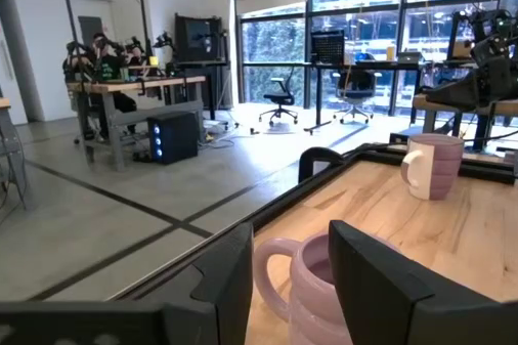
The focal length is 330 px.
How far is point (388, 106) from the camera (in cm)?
439.7
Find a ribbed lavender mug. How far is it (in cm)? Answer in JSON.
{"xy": [435, 149], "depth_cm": 53.6}
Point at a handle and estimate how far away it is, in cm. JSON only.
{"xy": [278, 246], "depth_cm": 28.0}
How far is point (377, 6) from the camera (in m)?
4.191
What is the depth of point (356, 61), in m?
3.712
